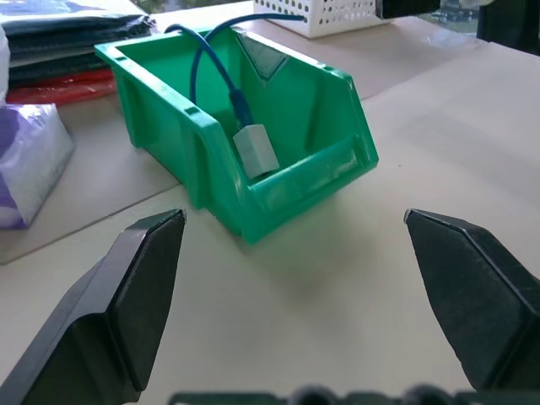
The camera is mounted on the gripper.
[request] distance camera the white coupler
Report lengths in inches.
[reply] 9.7 inches, roughly.
[request] In the real world, how wide is the white coupler, in inches?
[reply] roughly 1.0 inches
[request] If you measured the white coupler with a tape, what would you get along its longest side, in inches?
[reply] It's 1.5 inches long.
